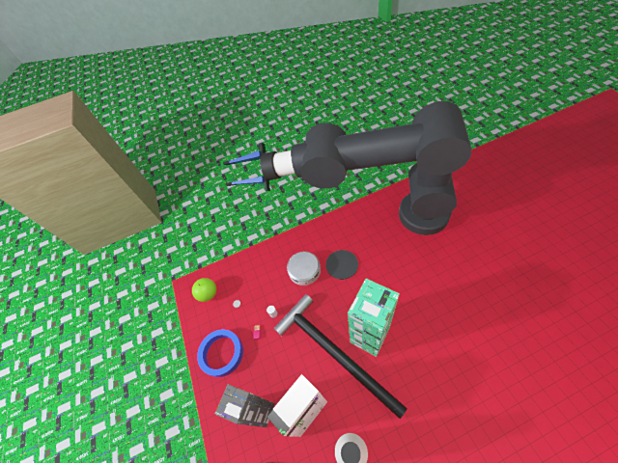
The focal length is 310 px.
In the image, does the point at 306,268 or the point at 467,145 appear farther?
the point at 306,268

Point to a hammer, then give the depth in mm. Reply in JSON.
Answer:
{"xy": [338, 355], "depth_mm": 682}

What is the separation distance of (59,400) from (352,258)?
1576mm

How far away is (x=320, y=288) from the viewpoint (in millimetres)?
799

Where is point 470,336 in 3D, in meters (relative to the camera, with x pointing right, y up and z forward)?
(0.356, -0.231, 0.692)

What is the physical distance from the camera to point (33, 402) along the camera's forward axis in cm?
145.7

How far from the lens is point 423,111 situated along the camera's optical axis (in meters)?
0.65

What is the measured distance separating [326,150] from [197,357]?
1.798 ft

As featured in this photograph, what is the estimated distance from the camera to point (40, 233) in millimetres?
2045

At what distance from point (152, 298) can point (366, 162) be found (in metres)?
1.48

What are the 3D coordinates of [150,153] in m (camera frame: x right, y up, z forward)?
(-1.189, 0.582, 2.353)

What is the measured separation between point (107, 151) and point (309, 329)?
1.49 meters

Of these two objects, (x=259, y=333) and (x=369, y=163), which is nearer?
(x=369, y=163)

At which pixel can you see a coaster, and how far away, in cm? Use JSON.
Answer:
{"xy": [342, 264], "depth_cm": 82.4}

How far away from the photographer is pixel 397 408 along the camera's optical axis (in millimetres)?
614

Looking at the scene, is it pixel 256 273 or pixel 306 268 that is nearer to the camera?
pixel 306 268

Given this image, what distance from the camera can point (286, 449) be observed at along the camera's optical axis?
0.62m

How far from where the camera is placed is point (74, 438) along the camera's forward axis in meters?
1.35

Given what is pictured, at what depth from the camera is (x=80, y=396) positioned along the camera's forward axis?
4.737 ft

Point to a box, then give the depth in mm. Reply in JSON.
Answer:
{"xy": [371, 316], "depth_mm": 540}
